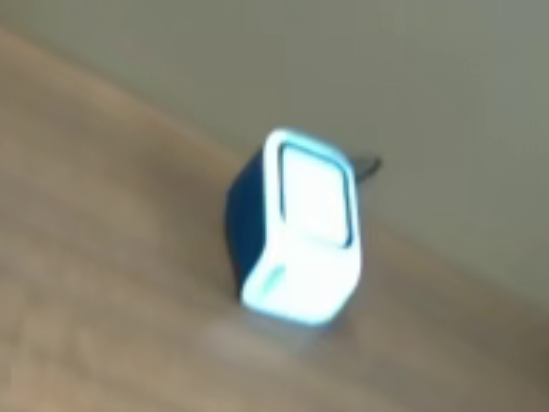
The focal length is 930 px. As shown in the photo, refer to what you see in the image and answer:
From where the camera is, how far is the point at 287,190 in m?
0.699

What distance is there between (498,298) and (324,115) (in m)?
0.266

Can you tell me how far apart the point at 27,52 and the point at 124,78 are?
0.292 feet

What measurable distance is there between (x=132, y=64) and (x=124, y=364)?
0.317 meters

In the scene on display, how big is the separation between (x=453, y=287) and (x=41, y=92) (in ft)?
1.408

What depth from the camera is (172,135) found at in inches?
31.94

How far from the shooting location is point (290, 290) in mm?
694

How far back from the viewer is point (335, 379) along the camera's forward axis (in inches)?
27.52

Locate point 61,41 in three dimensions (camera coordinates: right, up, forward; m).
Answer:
(-0.186, 0.143, 0.789)

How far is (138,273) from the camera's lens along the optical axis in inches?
25.66

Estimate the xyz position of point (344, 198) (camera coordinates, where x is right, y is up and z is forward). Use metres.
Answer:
(0.053, 0.006, 0.734)

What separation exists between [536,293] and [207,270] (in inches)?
16.65

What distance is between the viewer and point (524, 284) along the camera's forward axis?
97.0 cm

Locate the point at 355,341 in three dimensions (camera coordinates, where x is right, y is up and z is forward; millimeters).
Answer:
(63, -108, 751)

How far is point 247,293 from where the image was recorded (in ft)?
2.266

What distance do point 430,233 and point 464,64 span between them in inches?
7.42

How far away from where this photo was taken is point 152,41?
791 millimetres

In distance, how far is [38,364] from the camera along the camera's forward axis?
542 millimetres
